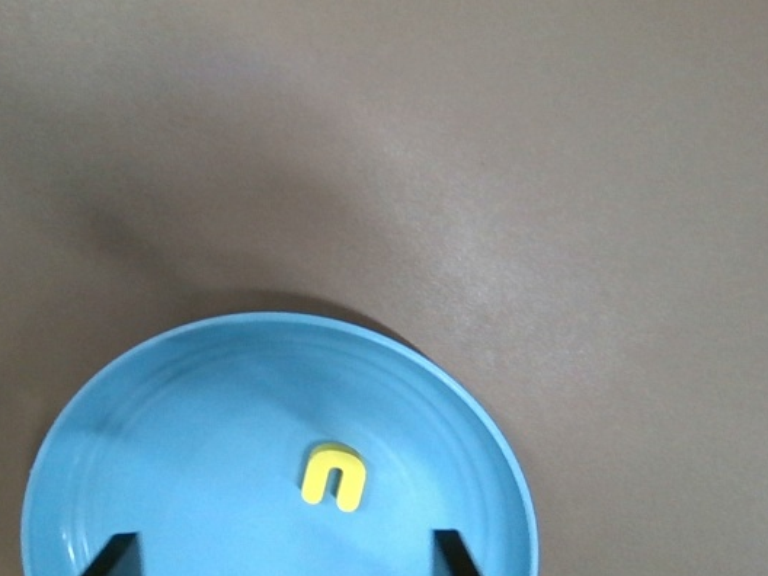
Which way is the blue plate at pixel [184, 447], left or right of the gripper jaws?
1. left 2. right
1
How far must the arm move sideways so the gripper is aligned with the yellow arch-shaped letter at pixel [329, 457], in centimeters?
1.3 cm to the right
